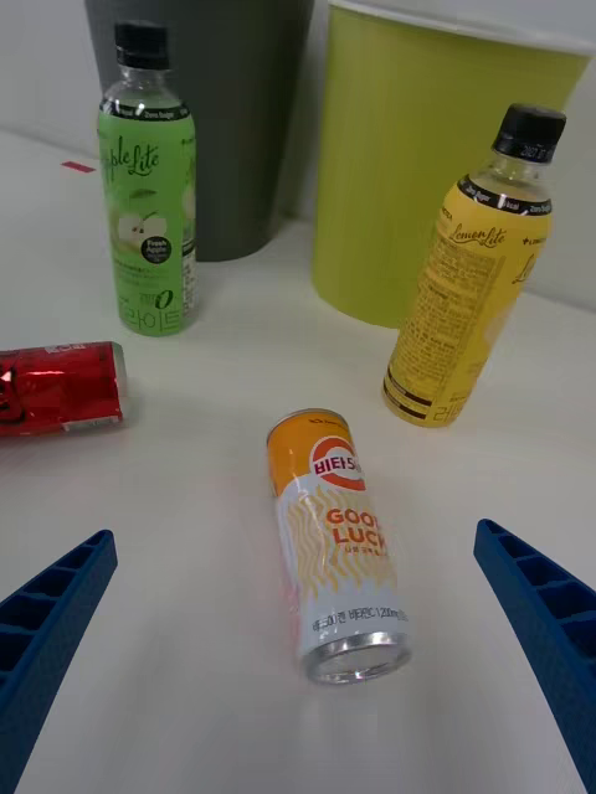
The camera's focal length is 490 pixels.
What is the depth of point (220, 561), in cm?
26.4
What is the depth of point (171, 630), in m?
0.234
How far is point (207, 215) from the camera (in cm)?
46.8
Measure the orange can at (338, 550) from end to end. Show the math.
Actual size ≈ 13.9 cm
Opposite edges: (316, 409), (359, 681)
Apparent size = √((359 - 316)² + (681 - 409)²) = 275 px
